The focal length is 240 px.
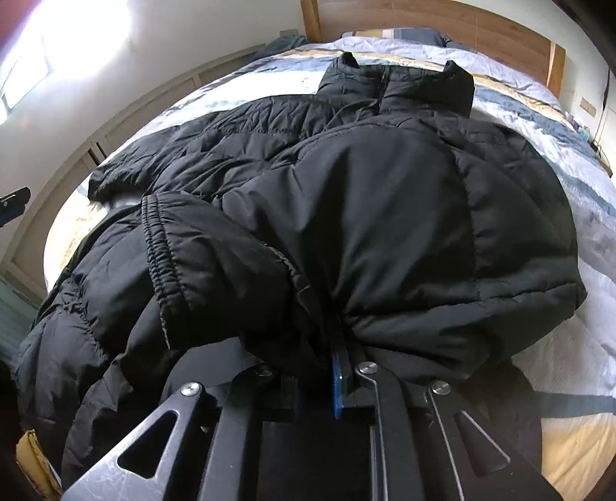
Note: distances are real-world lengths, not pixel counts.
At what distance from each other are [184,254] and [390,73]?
0.460 meters

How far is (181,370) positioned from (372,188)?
14.4cm

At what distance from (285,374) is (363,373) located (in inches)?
1.16

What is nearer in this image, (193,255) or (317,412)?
(193,255)

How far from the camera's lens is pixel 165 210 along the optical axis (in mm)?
89

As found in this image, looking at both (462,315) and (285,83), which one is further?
(285,83)

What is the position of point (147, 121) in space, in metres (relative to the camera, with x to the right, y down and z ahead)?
(-0.996, -0.840, 0.976)

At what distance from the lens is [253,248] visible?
0.090 m

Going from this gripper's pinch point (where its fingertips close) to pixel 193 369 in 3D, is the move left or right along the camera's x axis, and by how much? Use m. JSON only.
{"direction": "left", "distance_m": 0.068}

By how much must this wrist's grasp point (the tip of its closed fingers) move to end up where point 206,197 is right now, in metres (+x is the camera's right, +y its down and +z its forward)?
(-0.103, -0.098, 0.074)

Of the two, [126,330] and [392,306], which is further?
[126,330]

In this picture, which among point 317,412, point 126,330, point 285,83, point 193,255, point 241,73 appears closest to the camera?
point 193,255

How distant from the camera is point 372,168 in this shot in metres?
0.107

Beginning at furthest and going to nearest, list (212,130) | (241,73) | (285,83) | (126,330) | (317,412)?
(241,73) → (285,83) → (212,130) → (126,330) → (317,412)

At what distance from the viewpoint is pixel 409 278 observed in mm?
96

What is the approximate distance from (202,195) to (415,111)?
30.8cm

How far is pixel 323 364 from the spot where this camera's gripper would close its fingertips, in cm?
3.5

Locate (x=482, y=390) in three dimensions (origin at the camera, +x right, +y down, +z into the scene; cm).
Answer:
(9.3, 7.1, 9.2)

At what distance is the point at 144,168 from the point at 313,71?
679 millimetres

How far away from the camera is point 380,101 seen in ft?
1.025

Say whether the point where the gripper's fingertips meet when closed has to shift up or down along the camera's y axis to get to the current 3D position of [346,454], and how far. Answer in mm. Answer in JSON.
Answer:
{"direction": "down", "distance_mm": 52}

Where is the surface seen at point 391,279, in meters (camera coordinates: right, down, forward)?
(0.034, 0.008, 0.099)

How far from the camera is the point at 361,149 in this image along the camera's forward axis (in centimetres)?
11.0

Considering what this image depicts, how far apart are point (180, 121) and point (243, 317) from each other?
2.288ft

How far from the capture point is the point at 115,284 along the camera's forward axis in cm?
14.7

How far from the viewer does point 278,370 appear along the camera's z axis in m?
0.083

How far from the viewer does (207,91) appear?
0.714 metres
